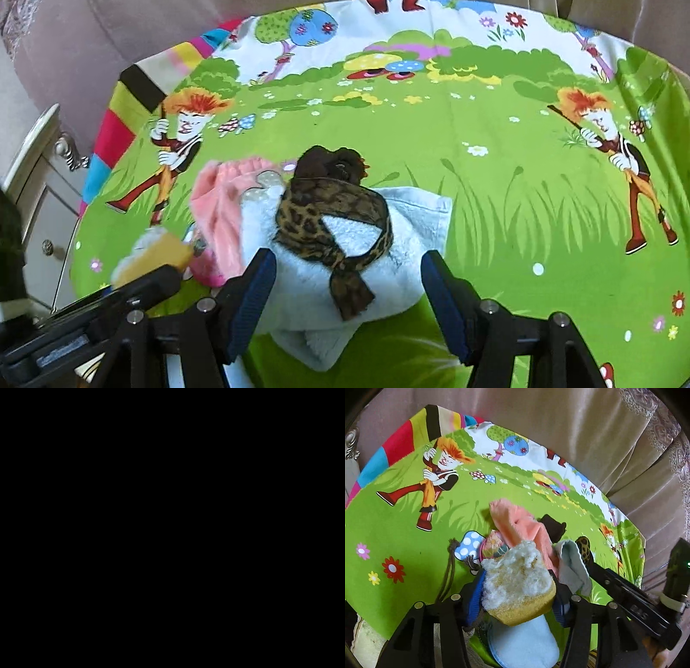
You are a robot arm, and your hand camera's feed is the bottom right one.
The camera's distance to the sponge near (520, 582) comes out to 94 mm.
The camera sees the cartoon-print counter near (409, 538) at a depth of 140 mm.
The surface at (469, 452) is at a depth of 319 mm.
